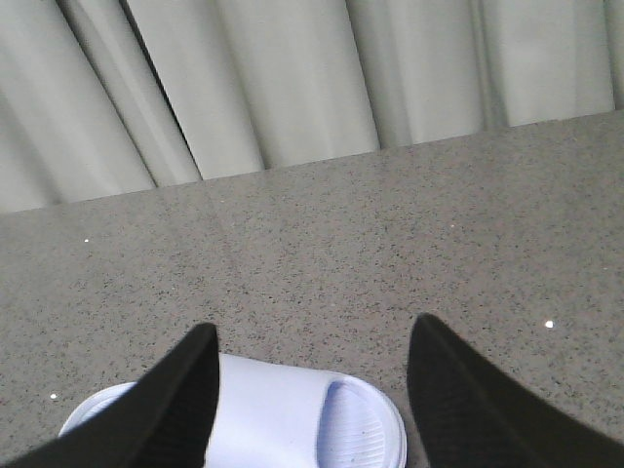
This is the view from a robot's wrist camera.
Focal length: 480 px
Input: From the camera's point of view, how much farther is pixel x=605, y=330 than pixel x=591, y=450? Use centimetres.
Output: 28cm
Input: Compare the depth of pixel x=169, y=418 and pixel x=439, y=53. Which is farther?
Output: pixel x=439, y=53
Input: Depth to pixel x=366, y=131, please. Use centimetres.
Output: 65cm
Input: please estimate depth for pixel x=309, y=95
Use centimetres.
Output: 63cm
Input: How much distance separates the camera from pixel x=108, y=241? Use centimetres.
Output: 62cm
